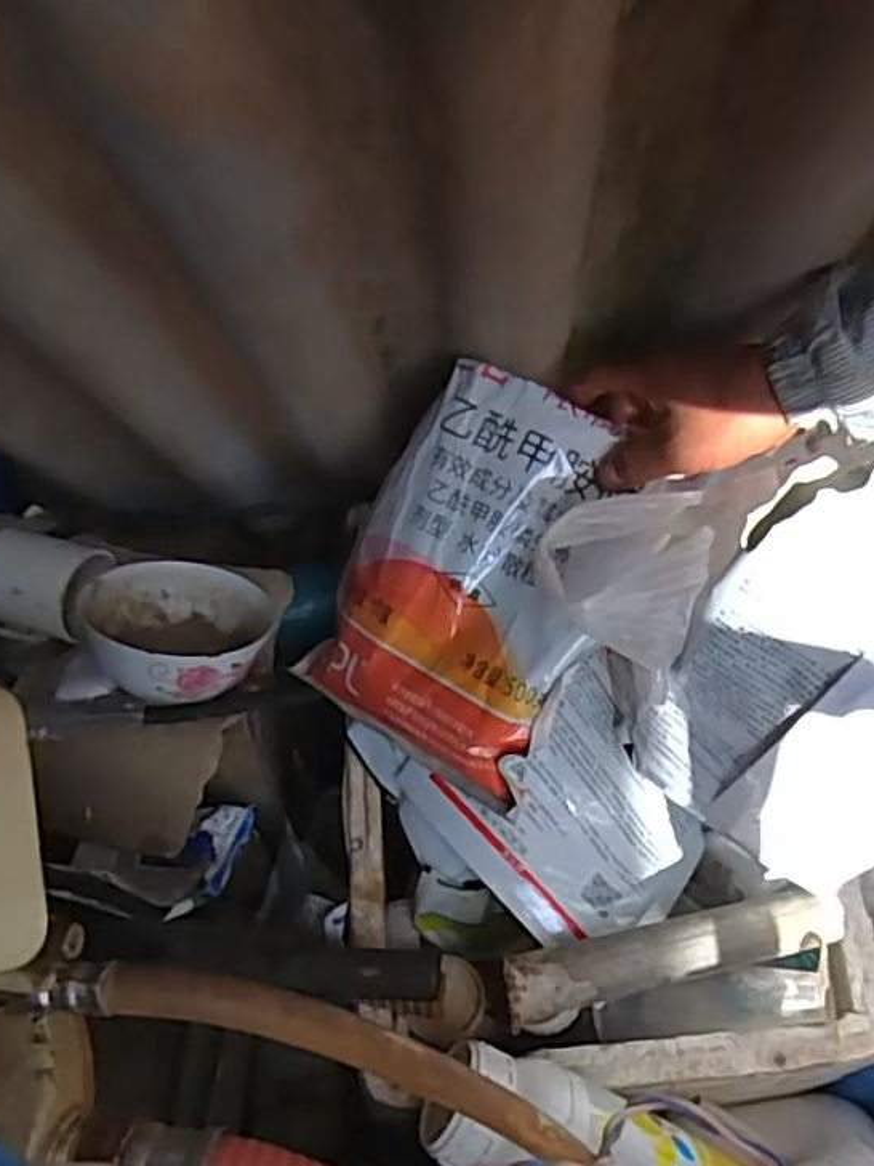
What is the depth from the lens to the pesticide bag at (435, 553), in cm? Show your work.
Edges: (570, 401), (390, 735)
Actual span parallel to the image plane ≈ 22.4 cm
Span in the image = √((570 − 390)² + (735 − 401)²) = 379 px
Focal length ≈ 890 px
Depth = focal length × actual span ÷ span in the image = 890 × 22.4 ÷ 379 = 52.6 cm
